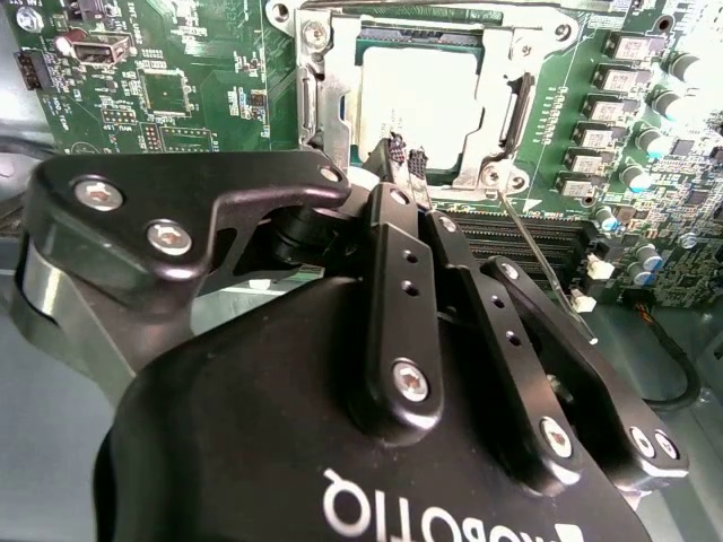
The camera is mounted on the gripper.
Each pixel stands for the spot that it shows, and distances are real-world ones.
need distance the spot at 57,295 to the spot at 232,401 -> 0.040 m
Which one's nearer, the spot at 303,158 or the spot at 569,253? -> the spot at 303,158
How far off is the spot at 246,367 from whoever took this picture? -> 0.066 m
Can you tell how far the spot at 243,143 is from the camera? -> 0.178 m
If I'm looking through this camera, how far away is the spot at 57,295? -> 0.076 m
